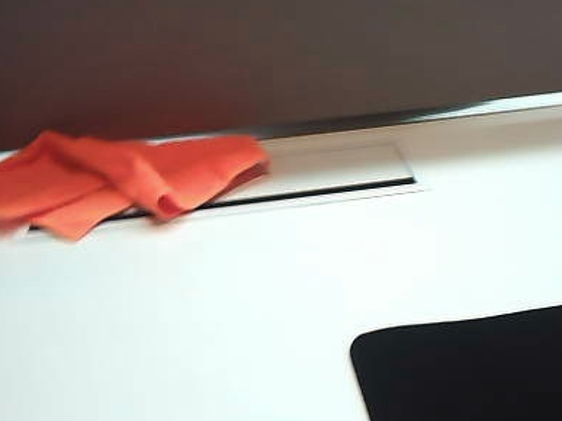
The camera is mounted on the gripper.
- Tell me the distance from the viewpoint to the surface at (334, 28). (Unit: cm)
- Around 68.8 cm.
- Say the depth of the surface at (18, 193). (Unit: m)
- Maybe 0.671 m.
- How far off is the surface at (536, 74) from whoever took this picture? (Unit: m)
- The depth is 0.747 m.
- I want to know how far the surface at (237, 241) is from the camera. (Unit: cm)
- It's roughly 59.0 cm from the lens.
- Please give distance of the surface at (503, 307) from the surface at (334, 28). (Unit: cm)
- approx 34.8 cm
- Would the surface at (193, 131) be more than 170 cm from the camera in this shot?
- No.
